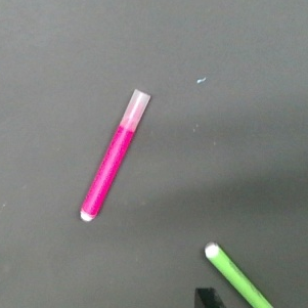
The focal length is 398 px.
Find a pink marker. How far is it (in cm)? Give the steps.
Pixel: (114, 168)
Edges: (85, 220), (143, 92)
Size in the image = √((143 - 85)² + (220 - 92)²) = 141 px
Actual size ≈ 13.5 cm
Distance = focal length · actual size / size in the image = 398 · 13.5 / 141 = 38.1 cm
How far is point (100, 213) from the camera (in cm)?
39.5
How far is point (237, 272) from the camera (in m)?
0.40
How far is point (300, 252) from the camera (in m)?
0.41
